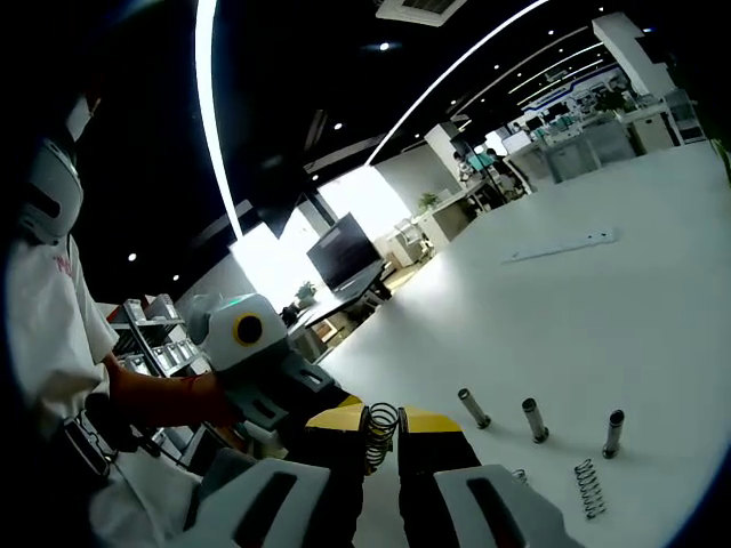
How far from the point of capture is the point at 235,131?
1958 millimetres

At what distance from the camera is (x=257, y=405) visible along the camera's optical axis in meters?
0.154

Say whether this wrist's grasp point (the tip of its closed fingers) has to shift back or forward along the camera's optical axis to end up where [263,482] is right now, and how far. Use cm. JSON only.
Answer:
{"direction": "back", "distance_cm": 8.3}

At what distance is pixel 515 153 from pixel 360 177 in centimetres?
392.5

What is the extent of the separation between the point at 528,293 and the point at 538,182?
6.005ft

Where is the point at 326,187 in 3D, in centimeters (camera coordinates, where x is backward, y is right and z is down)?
(-456.6, -104.4, -213.7)

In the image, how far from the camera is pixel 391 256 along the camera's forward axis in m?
4.846

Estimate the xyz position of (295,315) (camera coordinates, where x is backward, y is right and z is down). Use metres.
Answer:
(-2.727, -0.961, 0.279)

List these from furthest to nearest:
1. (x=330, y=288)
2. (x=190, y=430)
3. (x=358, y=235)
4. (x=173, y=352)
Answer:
(x=173, y=352) > (x=190, y=430) > (x=330, y=288) > (x=358, y=235)

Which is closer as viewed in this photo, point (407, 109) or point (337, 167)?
point (407, 109)

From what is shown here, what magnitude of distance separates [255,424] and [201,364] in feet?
11.630

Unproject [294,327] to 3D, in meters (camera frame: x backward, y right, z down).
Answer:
(-2.262, -0.812, 0.345)

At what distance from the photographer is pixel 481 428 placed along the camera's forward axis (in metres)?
0.212

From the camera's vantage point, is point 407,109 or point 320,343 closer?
point 320,343

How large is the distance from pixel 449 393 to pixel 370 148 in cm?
547.5

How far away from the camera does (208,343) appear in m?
0.157

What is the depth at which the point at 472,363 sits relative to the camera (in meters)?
0.318

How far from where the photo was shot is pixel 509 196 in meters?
3.591

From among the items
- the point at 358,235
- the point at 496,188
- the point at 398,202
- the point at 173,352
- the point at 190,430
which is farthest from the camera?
the point at 398,202

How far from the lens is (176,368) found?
1674 mm

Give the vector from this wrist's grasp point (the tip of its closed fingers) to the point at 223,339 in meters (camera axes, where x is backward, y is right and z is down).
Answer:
(-0.032, -0.122, -0.025)

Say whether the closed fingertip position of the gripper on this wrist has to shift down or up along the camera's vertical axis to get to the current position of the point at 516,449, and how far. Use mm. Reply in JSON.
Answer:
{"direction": "down", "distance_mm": 84}

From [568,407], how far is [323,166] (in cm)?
481.7

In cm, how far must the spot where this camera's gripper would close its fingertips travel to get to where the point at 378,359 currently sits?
41.1

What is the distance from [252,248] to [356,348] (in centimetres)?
397.6

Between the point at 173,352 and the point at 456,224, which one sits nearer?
the point at 173,352

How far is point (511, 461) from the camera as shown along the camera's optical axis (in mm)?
154
